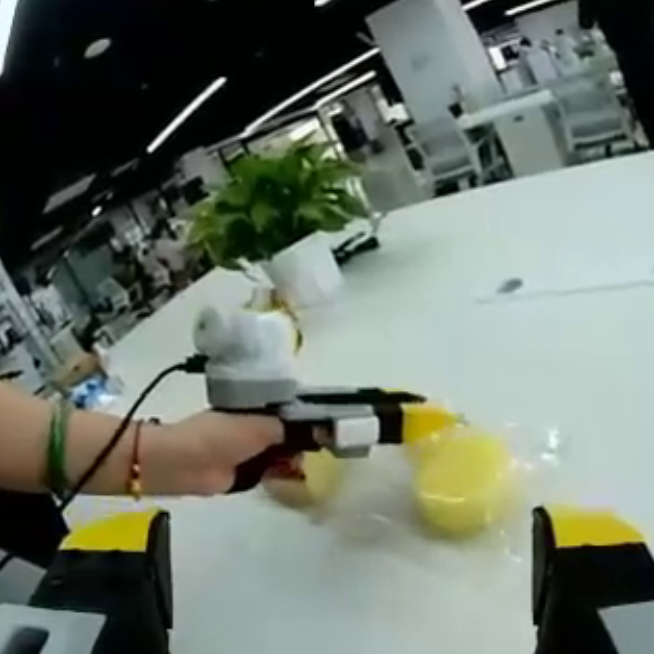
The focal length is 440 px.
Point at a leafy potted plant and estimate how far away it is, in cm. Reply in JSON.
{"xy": [271, 215], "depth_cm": 76.8}
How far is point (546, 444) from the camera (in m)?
0.325
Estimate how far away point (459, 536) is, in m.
0.291
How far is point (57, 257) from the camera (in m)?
5.130
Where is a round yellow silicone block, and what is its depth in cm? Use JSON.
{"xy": [465, 473], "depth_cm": 29.6}
